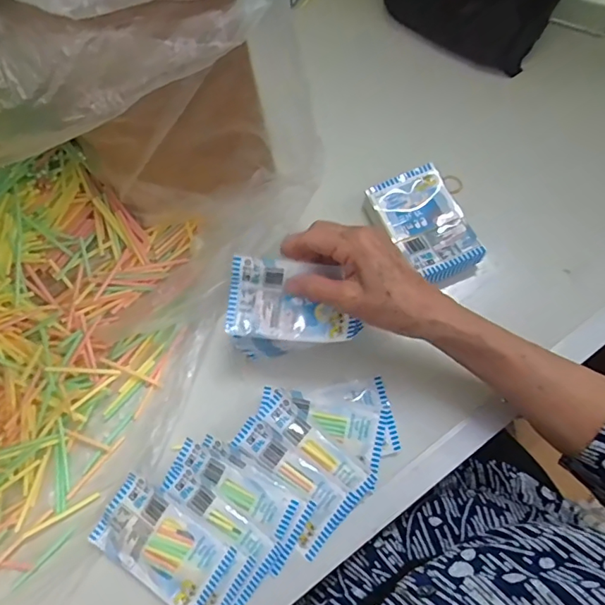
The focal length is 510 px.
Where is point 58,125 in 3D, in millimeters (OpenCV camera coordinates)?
(-134, -97, 280)

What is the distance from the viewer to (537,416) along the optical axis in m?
0.375

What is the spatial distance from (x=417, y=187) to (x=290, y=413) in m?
0.239

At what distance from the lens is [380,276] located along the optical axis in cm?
36.2

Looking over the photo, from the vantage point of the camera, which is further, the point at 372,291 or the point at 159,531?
the point at 159,531

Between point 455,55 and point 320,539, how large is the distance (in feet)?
1.697

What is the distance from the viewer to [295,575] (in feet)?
1.310

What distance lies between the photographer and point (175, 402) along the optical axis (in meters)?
0.435

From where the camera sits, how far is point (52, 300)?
0.467 metres

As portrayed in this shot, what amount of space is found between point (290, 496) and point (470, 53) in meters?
0.491

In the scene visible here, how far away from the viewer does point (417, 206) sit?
47.3 centimetres

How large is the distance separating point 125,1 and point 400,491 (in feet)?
1.238

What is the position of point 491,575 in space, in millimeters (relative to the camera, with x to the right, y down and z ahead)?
(116, 168, 314)

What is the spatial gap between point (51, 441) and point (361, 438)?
26.3 cm

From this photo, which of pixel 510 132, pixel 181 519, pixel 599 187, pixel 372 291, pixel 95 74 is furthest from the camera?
pixel 510 132

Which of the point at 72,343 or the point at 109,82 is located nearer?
the point at 109,82

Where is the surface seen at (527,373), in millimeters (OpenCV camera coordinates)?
(158, 50, 360)

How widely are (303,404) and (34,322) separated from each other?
25.0cm

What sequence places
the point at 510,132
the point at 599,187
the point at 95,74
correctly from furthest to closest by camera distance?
the point at 510,132
the point at 599,187
the point at 95,74

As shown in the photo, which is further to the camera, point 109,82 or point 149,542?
point 149,542

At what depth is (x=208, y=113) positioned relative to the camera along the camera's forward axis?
0.376 meters

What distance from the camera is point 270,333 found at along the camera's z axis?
0.406m

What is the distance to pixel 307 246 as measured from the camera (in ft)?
1.254
